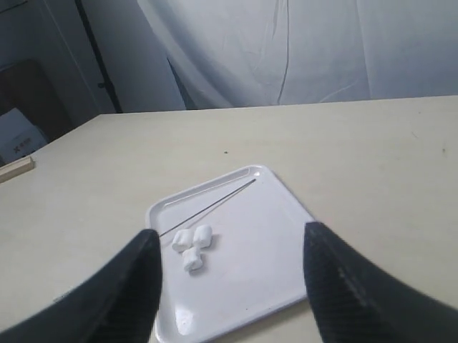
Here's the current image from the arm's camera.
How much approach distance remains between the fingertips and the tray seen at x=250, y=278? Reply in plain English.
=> Approx. 19.8 centimeters.
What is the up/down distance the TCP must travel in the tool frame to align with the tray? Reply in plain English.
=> 17.2 centimeters down.
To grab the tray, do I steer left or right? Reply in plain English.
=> My answer: right.
